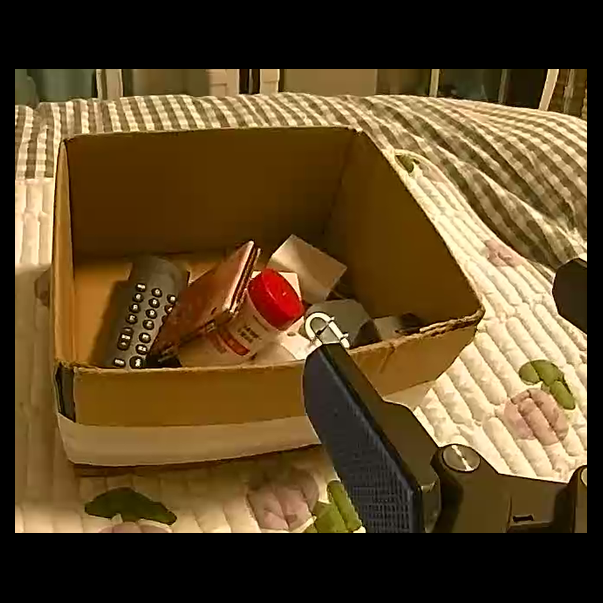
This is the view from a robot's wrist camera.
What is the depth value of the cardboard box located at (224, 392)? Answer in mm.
Roughly 238 millimetres.
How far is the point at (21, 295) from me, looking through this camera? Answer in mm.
Roughly 344 millimetres.
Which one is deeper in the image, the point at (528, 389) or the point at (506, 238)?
The point at (506, 238).
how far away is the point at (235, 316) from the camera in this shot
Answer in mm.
Roughly 301 millimetres.
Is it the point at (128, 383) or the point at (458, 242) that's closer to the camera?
The point at (128, 383).
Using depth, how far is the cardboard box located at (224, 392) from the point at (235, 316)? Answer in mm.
Roughly 71 millimetres.
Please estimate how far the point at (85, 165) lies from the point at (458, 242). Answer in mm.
Roughly 322 millimetres.
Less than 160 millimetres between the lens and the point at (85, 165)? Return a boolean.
False
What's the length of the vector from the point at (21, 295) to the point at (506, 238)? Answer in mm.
Roughly 423 millimetres.
